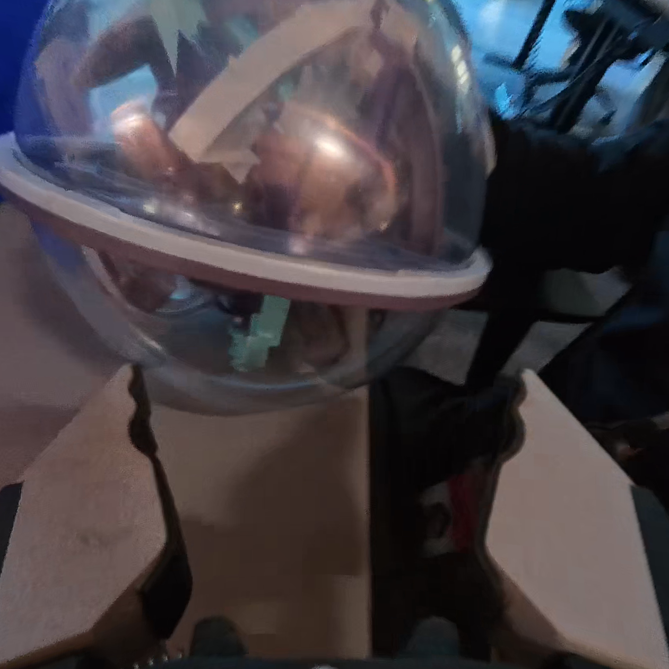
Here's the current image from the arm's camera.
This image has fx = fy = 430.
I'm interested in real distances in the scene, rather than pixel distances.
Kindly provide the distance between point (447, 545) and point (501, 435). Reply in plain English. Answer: From point (447, 545) to point (501, 435) it is 9.4 centimetres.
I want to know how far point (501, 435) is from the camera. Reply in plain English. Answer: From where the picture was taken, point (501, 435) is about 32.5 centimetres away.
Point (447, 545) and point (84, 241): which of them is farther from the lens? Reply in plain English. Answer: When point (447, 545) and point (84, 241) are compared by camera distance, the farther is point (447, 545).
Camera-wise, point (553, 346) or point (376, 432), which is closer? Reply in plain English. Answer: Checking point (553, 346) against point (376, 432), the one with less depth is point (376, 432).
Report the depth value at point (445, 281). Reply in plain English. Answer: Point (445, 281) is at a depth of 11.2 centimetres.
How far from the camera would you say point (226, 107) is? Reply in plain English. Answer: Judging by eye, point (226, 107) is 10.5 centimetres from the camera.
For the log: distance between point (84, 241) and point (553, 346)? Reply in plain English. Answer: As the crow flies, point (84, 241) to point (553, 346) is 162.4 centimetres.
